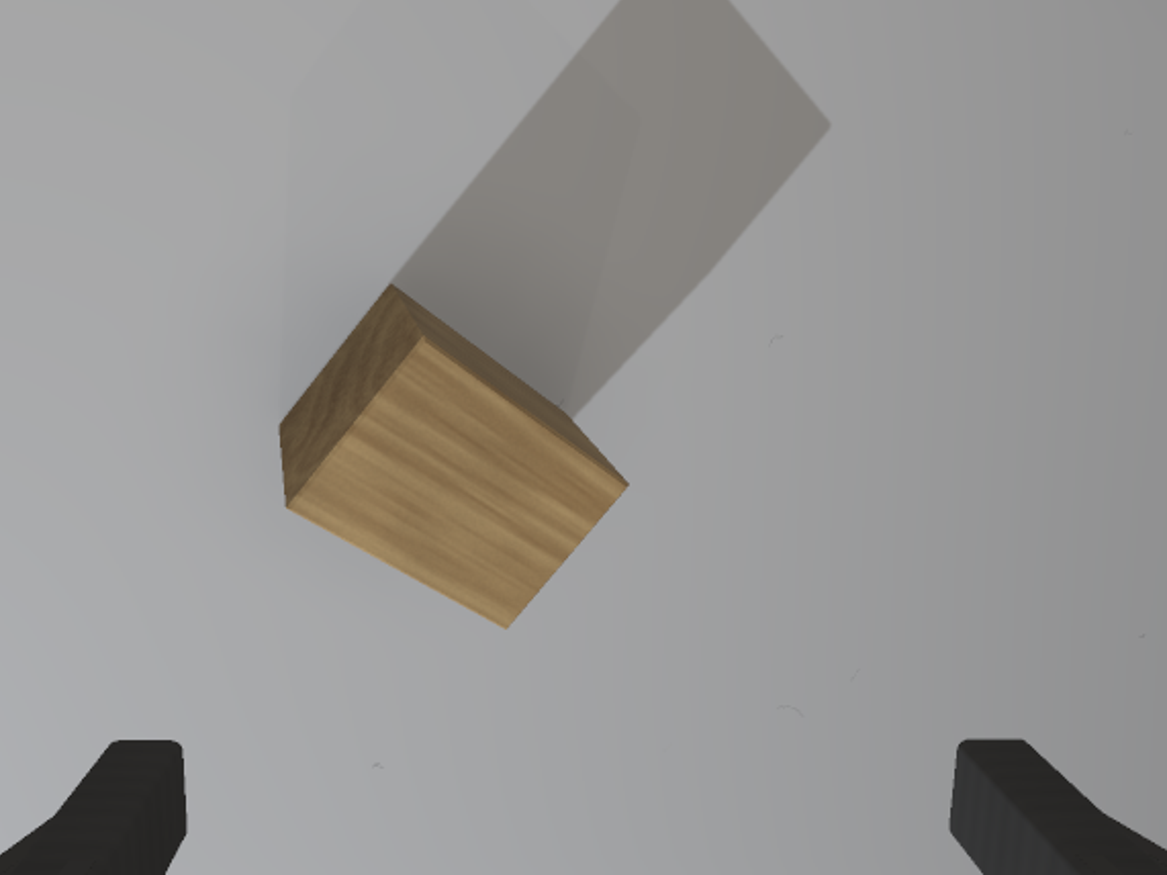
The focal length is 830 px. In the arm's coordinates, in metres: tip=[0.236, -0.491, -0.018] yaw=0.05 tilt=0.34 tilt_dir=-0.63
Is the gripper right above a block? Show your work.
Block: at (442, 463)
Spot straight below the gripper: (444, 499)
Offset right in the image ≈ -0.001 m
Offset up in the image ≈ 0.009 m
Image right, in the arm's axes = (cos(yaw), sin(yaw)) = (cos(0.05), sin(0.05)) = (0.999, 0.050)
Image up, in the arm's axes = (-sin(yaw), cos(yaw)) = (-0.050, 0.999)
Move = offset right × image right + offset up × image up = -0.001 × (0.999, 0.050) + 0.009 × (-0.050, 0.999) = (-0.001, 0.009) m
Target = tip + move = (0.236, -0.491) + (-0.001, 0.009) = (0.235, -0.482) m
Length of the move = √((-0.001)² + 0.009²) = 0.009 m
Lined up (within 0.02 m)? 0.009 < 0.02, so yes
